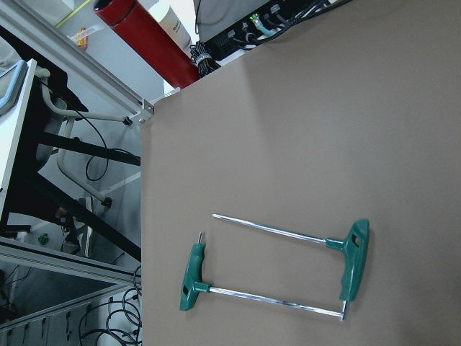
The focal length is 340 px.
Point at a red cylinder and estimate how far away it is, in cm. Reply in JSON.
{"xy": [125, 16], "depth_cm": 52.3}
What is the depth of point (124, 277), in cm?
123.2
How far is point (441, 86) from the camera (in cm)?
36.3
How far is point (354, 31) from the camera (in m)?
0.452
